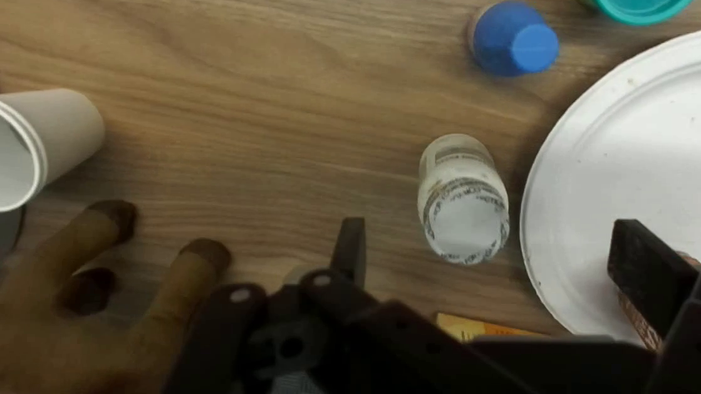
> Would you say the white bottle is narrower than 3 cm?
No.
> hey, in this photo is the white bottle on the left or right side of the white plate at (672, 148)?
Left.
